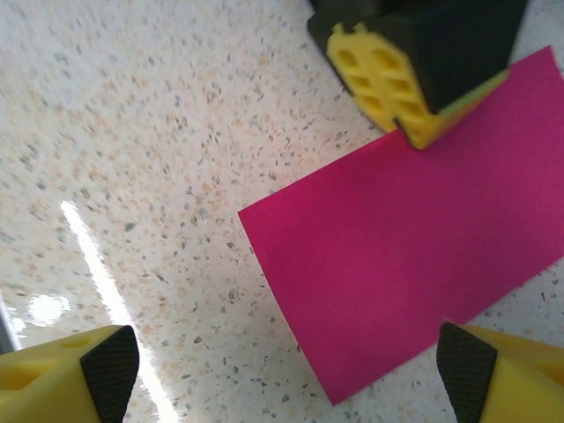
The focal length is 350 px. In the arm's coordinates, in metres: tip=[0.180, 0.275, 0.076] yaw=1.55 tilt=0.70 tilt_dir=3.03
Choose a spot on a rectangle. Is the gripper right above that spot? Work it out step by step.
Rectangle: at (414, 273)
Spot straight below the gripper: (277, 324)
Gap right in the picture ≈ 0.066 m
Gap up in the picture ≈ 0.022 m
Picture right, in the arm's axes = (cos(yaw), sin(yaw)) = (cos(1.55), sin(1.55)) = (0.021, 1.000)
Picture up, in the arm's axes = (-sin(yaw), cos(yaw)) = (-1.000, 0.021)
Move = gap right × picture right + gap up × picture up = 0.066 × (0.021, 1.000) + 0.022 × (-1.000, 0.021) = (-0.021, 0.066) m
New position = tip + move = (0.180, 0.275) + (-0.021, 0.066) = (0.159, 0.341) m
Length of the move = √((-0.021)² + 0.066²) = 0.069 m
Lined up (within 0.02 m)? 0.069 ≥ 0.02, so no
